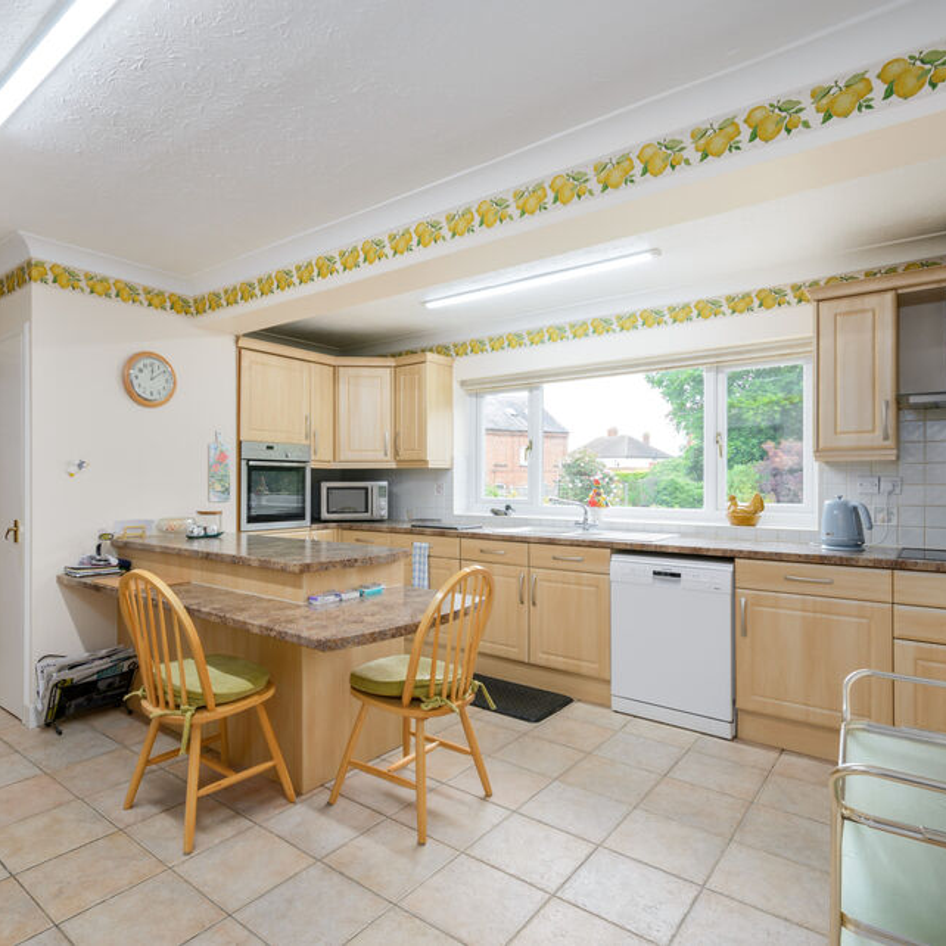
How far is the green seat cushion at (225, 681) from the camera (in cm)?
243.4
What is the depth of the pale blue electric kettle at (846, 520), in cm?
311.1
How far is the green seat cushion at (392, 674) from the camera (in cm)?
241.6
